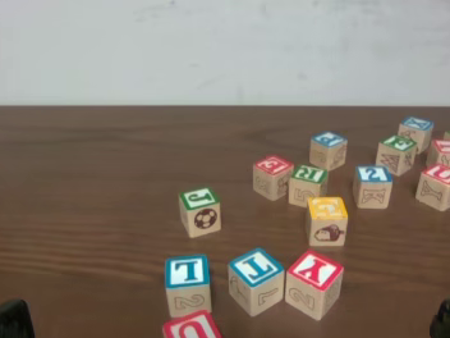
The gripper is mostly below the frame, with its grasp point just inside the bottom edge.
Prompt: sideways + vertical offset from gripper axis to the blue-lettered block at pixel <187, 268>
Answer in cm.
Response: left: 2.9 / down: 11.7

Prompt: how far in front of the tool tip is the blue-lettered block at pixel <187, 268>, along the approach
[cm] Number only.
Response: 16.7

